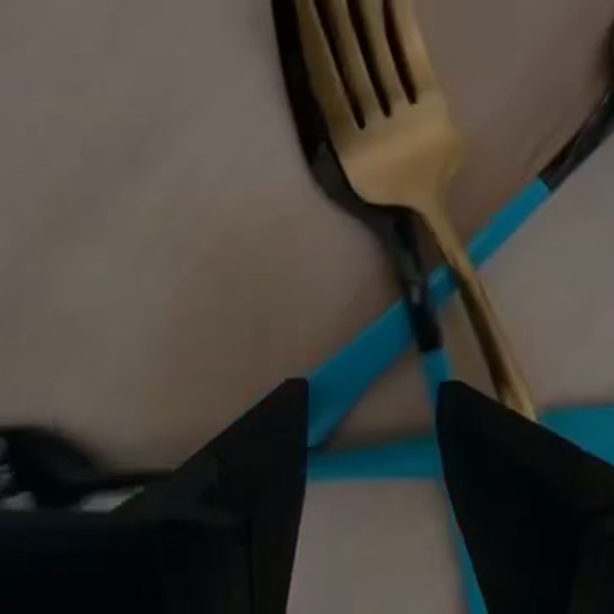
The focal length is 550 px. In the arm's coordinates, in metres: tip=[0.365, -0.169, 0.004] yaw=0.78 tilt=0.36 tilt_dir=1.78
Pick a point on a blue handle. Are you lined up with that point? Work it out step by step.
Blue handle: pixel (369, 459)
Where the gripper would land: (372, 402)
Offset right in the picture ≈ -0.001 m
Offset up in the picture ≈ -0.012 m
Picture right, in the arm's axes = (cos(yaw), sin(yaw)) = (cos(0.78), sin(0.78)) = (0.711, 0.703)
Picture up, in the arm's axes = (-sin(yaw), cos(yaw)) = (-0.703, 0.711)
Move = offset right · picture right + offset up · picture up = -0.001 · (0.711, 0.703) + (-0.012) · (-0.703, 0.711) = (0.008, -0.009) m
Target = tip + move = (0.365, -0.169) + (0.008, -0.009) = (0.373, -0.178) m
Distance to move = √(0.008² + (-0.009)²) = 0.012 m
Lined up (within 0.02 m)? 0.012 < 0.02, so yes
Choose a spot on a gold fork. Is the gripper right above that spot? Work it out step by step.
Gold fork: pixel (377, 103)
Where the gripper would land: (372, 402)
Offset right in the picture ≈ 0.000 m
Offset up in the picture ≈ 0.060 m
Picture right, in the arm's axes = (cos(yaw), sin(yaw)) = (cos(0.78), sin(0.78)) = (0.711, 0.703)
Picture up, in the arm's axes = (-sin(yaw), cos(yaw)) = (-0.703, 0.711)
Move = offset right · picture right + offset up · picture up = 0.000 · (0.711, 0.703) + 0.060 · (-0.703, 0.711) = (-0.042, 0.043) m
Target = tip + move = (0.365, -0.169) + (-0.042, 0.043) = (0.323, -0.126) m
Distance to move = √((-0.042)² + 0.043²) = 0.060 m
Lined up (within 0.02 m)? 0.060 ≥ 0.02, so no
